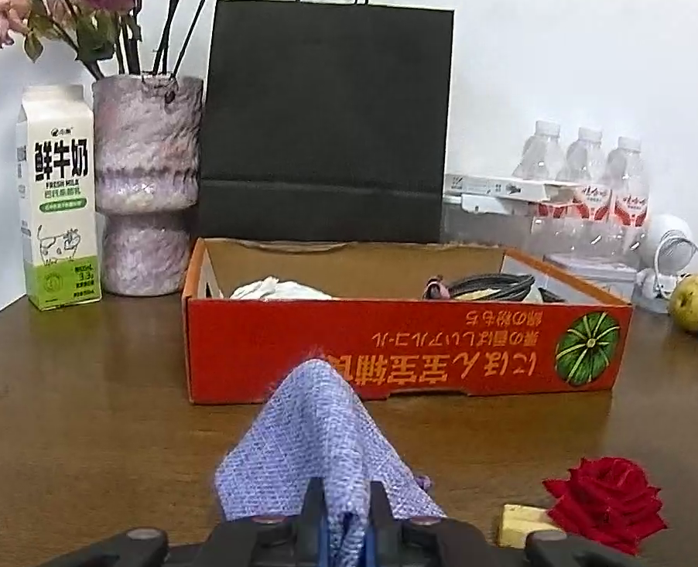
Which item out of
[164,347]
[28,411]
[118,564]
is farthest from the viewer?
[164,347]

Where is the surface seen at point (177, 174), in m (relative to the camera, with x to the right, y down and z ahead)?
(-0.177, -0.117, 0.578)

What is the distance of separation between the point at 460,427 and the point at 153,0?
0.612 metres

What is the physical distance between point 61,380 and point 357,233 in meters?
0.334

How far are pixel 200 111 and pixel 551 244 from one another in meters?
0.441

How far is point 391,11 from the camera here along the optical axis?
554 millimetres

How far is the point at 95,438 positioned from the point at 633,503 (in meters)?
0.288

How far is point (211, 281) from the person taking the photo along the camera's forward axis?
0.507 m

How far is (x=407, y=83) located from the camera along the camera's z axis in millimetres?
571

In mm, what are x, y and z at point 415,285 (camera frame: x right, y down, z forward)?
(69, 2, 601)

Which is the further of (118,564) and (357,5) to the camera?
(357,5)

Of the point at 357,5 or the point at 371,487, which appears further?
the point at 357,5

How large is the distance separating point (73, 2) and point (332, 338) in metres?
0.461

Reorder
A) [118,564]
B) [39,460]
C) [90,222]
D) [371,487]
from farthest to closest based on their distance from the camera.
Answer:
[90,222] > [39,460] > [371,487] > [118,564]

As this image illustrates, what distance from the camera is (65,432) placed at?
12.04 inches

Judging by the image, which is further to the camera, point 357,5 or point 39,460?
point 357,5

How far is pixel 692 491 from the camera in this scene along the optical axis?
0.914 ft

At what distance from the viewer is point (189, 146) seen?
58.6cm

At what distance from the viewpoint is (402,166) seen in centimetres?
59.0

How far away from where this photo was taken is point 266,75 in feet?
1.856

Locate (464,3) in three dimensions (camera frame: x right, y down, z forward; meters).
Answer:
(0.144, -0.359, 0.662)

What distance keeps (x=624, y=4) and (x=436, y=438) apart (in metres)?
0.679

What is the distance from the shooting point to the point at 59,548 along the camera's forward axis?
20.9 cm
